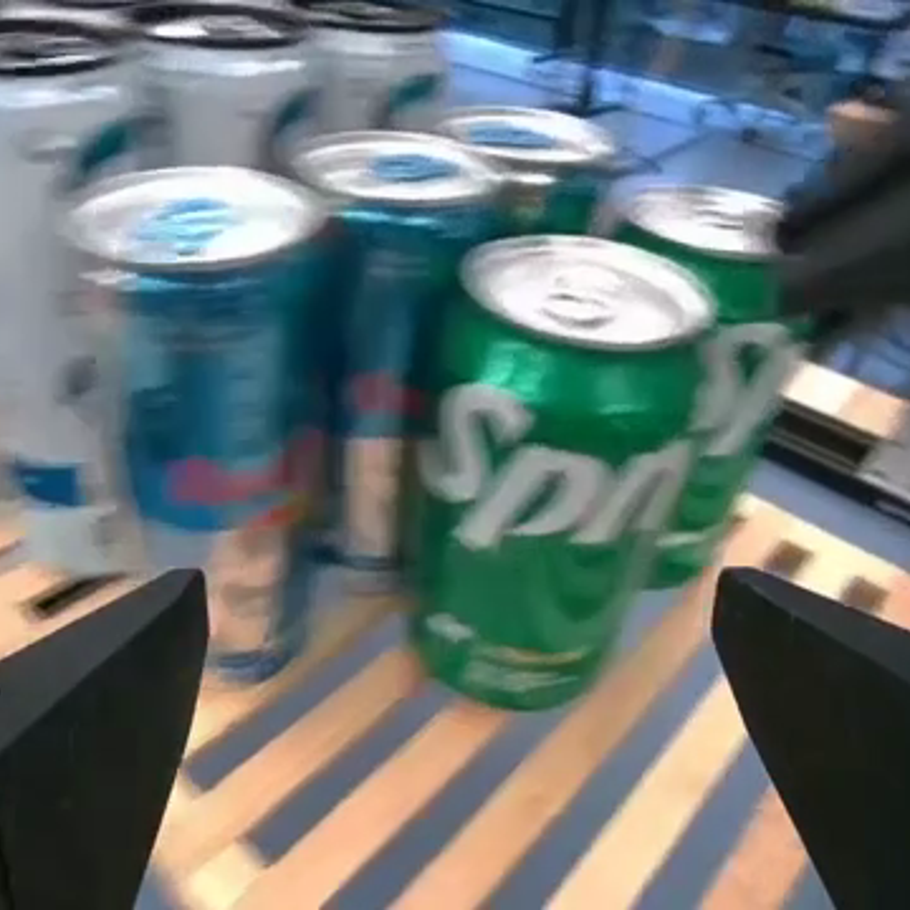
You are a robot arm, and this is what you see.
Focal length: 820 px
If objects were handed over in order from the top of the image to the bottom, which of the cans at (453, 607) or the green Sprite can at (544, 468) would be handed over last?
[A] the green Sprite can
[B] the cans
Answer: [B] the cans
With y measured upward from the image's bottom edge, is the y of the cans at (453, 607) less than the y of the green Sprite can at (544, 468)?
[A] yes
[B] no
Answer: [A] yes
